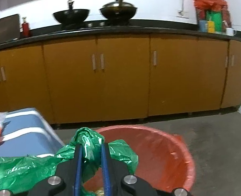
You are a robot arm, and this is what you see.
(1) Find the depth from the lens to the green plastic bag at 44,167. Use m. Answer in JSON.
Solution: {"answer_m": 0.101}
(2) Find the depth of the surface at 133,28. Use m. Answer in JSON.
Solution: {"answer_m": 1.072}
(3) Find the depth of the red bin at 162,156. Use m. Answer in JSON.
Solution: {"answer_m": 0.411}
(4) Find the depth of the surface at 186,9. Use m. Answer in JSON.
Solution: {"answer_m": 1.588}
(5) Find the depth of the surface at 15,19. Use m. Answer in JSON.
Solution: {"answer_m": 1.329}
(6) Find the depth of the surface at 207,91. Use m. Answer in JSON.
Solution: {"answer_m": 1.358}
